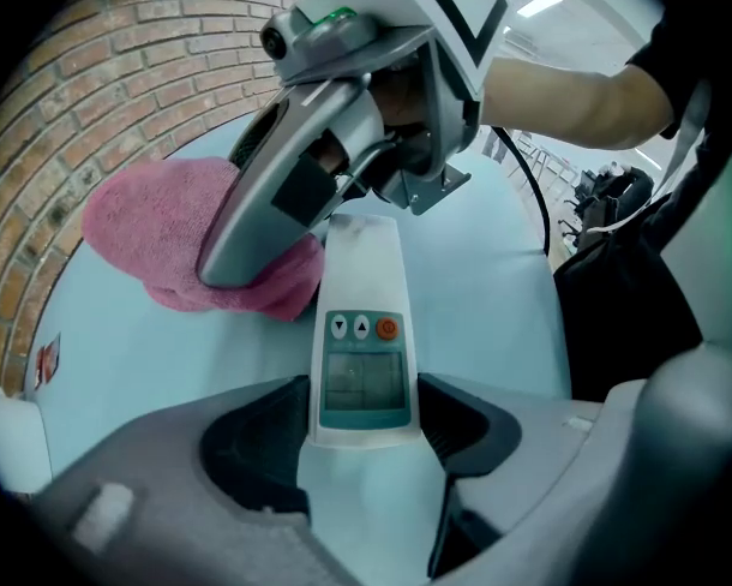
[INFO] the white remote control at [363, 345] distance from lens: 90 mm.
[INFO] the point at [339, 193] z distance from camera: 66 mm.
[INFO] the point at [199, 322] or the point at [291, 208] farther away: The point at [199, 322].
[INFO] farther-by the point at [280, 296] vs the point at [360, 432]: 35 mm.
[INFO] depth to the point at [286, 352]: 103 mm.
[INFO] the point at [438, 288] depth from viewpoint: 138 mm.
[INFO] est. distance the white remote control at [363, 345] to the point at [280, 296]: 59 mm.
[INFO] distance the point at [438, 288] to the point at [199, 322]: 179 mm.
